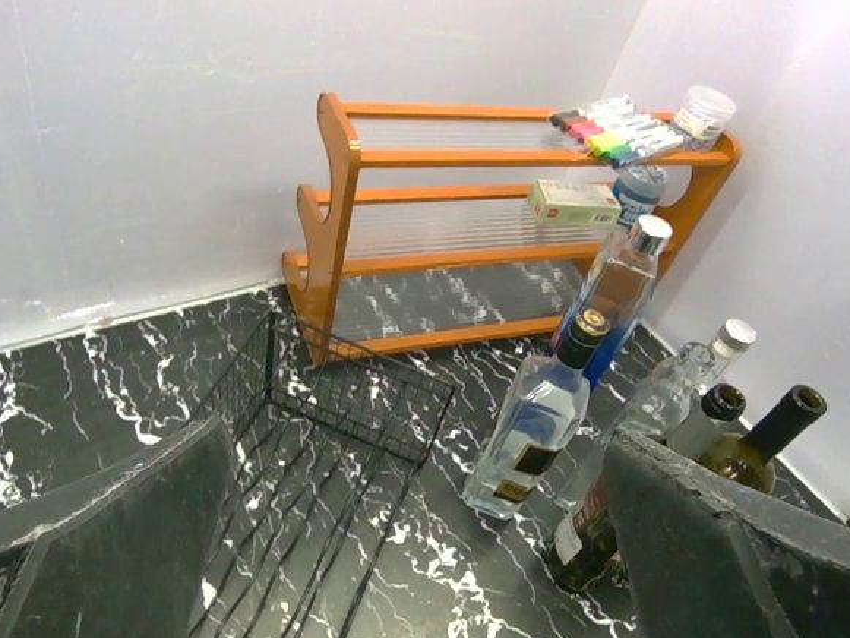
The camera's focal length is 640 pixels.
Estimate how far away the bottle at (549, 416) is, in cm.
57.4
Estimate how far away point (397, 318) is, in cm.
86.6
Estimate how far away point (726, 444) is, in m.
0.548
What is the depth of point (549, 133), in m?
0.691
